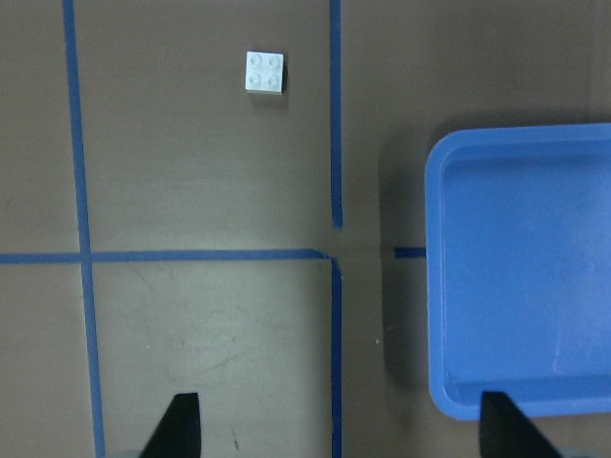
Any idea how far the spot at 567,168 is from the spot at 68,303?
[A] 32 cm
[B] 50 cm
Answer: B
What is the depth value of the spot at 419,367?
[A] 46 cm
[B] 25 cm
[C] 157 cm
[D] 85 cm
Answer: A
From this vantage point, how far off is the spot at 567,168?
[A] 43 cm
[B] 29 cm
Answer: A
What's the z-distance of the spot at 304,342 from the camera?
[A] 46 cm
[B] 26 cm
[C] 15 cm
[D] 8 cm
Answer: A
